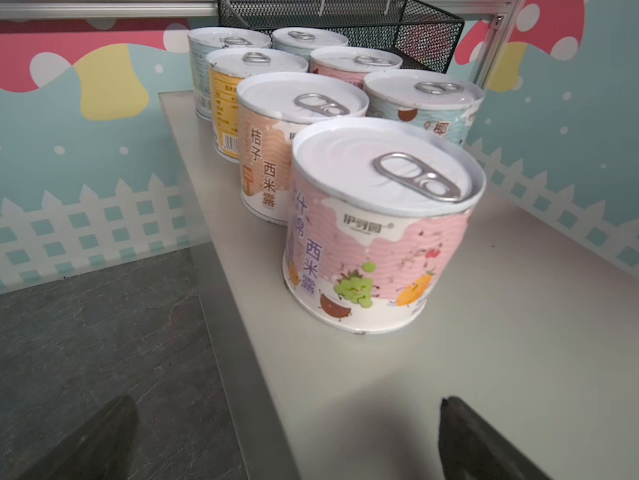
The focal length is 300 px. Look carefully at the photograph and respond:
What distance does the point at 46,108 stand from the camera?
426 millimetres

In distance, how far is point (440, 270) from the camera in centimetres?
13.0

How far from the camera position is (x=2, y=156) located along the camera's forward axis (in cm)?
42.6

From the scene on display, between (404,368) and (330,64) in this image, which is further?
(330,64)

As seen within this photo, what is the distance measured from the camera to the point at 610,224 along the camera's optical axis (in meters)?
0.694

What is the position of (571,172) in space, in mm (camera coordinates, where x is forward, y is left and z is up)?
(729, -539, 136)

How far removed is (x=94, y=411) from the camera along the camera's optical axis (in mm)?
392

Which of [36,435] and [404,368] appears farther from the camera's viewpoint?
[36,435]

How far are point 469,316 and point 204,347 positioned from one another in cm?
44.6

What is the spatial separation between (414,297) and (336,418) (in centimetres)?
5.5

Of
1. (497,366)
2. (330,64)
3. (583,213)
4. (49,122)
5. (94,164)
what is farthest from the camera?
(583,213)

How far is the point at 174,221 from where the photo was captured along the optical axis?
0.642 meters

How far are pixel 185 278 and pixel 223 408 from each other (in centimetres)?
26.0

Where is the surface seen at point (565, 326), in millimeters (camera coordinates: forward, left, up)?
(158, -115, -39)

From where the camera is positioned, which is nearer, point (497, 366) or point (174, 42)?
point (497, 366)

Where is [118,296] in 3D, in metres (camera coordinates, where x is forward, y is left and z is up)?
(0.532, 0.382, -0.101)

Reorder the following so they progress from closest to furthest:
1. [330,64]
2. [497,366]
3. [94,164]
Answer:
1. [497,366]
2. [330,64]
3. [94,164]

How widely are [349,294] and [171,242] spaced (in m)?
0.644

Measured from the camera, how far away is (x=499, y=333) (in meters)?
0.149

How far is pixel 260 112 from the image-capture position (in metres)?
0.149

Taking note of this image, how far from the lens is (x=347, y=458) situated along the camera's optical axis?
101 millimetres

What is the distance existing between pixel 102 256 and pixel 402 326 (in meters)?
0.679
